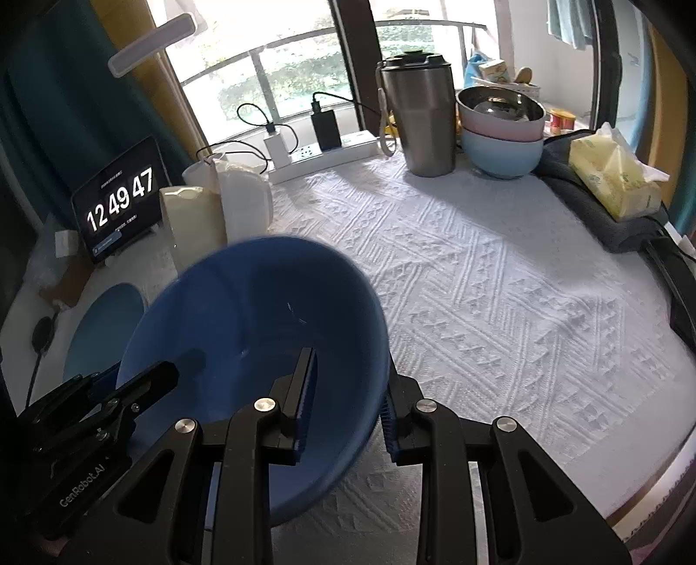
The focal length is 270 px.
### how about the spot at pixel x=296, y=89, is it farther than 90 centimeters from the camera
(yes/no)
yes

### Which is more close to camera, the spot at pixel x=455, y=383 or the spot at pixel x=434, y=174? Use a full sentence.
Between the spot at pixel x=455, y=383 and the spot at pixel x=434, y=174, the one closer to the camera is the spot at pixel x=455, y=383.

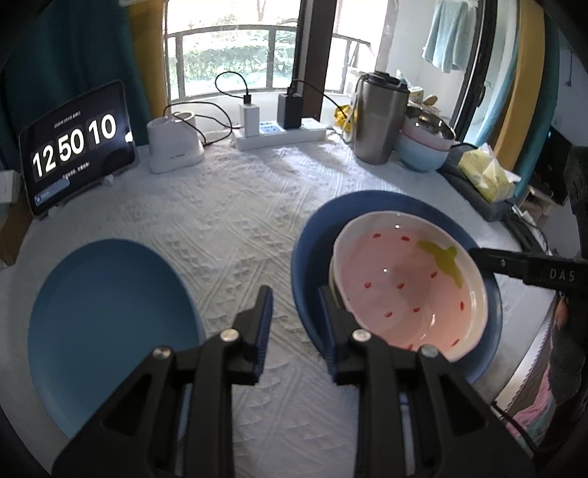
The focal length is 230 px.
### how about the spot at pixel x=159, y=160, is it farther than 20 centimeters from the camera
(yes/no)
yes

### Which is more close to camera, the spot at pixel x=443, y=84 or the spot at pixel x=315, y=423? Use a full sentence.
Between the spot at pixel x=443, y=84 and the spot at pixel x=315, y=423, the one closer to the camera is the spot at pixel x=315, y=423.

